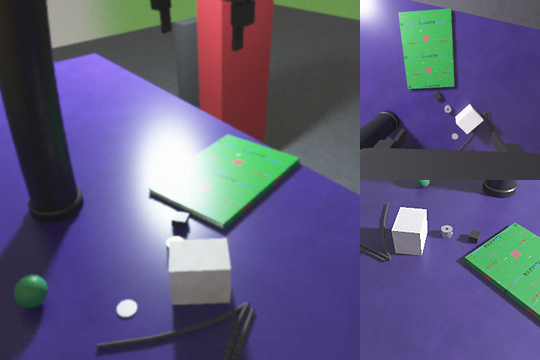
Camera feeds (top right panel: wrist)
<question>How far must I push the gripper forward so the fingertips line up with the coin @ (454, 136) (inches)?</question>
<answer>10.9 in</answer>
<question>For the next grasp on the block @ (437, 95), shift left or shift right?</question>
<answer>left</answer>
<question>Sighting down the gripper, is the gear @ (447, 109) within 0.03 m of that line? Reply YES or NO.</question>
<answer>NO</answer>
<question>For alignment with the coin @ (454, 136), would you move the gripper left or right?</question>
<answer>right</answer>
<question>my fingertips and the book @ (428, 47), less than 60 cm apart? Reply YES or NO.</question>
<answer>YES</answer>
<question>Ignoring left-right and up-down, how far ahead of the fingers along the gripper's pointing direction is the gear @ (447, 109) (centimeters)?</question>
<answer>27.2 cm</answer>
